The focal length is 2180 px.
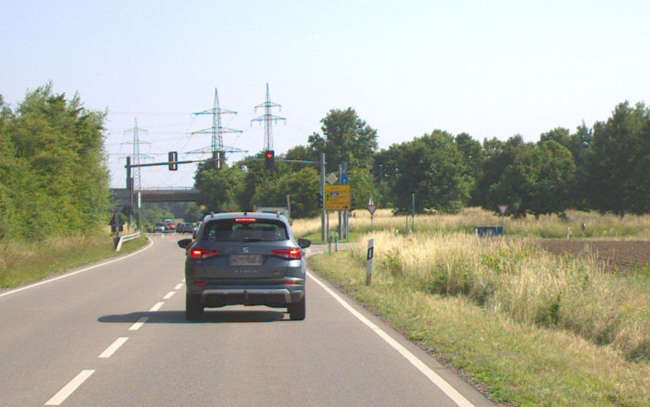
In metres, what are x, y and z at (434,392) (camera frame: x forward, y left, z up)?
(18.63, -0.94, -1.60)

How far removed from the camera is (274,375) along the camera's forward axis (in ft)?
67.5

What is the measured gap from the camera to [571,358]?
23415 mm

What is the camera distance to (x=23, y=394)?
718 inches

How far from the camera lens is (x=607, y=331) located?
91.8ft

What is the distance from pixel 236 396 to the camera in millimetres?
18290

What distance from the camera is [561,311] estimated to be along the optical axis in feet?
104

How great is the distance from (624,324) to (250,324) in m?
5.59

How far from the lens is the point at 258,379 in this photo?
20.0 m

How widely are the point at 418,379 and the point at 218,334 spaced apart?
7.94 meters

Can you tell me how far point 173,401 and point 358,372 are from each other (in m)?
3.67

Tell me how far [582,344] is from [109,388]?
8.41 metres

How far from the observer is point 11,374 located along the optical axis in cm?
2059

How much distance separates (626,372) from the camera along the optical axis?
21.4 meters

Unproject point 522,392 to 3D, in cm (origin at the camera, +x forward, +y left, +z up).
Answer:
(1853, -168, -160)

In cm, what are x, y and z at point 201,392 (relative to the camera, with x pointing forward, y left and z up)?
(1848, 105, -159)
